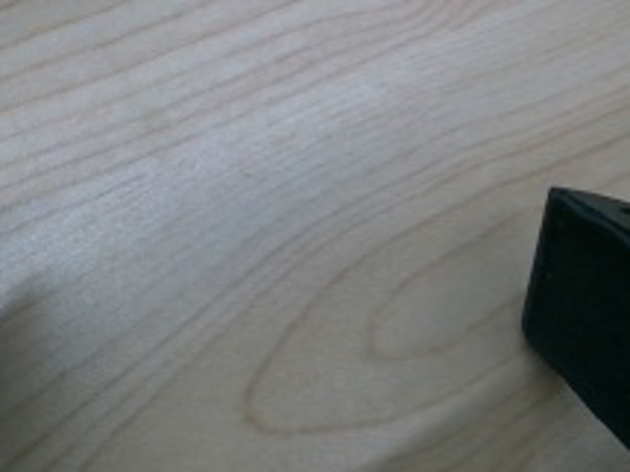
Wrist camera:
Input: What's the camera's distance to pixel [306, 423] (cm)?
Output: 9.5 centimetres.
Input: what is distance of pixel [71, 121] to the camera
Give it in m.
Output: 0.110 metres.
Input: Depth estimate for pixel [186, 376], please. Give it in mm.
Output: 95 millimetres.
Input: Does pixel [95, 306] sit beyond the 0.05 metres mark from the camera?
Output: Yes.
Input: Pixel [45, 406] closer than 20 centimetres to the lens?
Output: Yes.
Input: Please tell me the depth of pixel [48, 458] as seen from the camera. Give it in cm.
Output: 8.7 centimetres.
